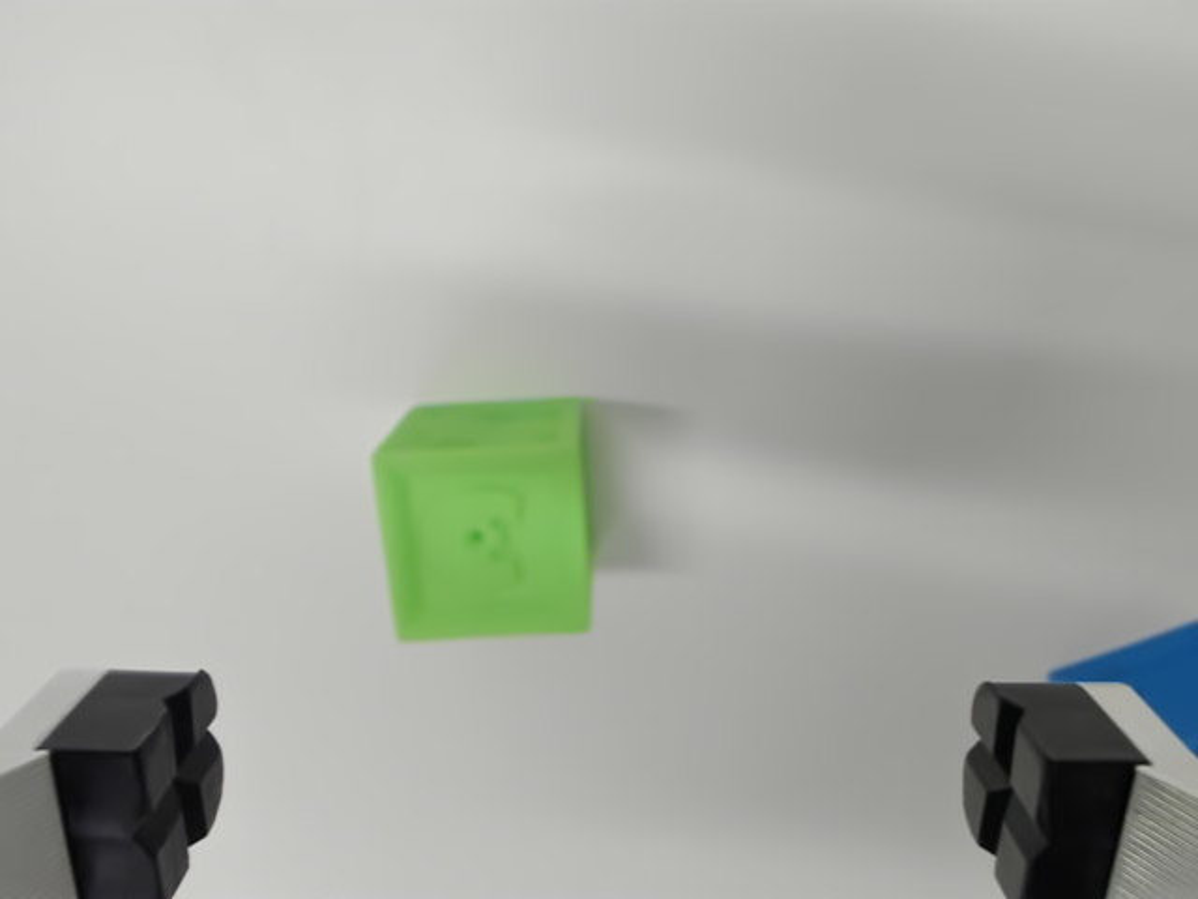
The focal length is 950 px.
The width across the green cube works out to 5 cm.
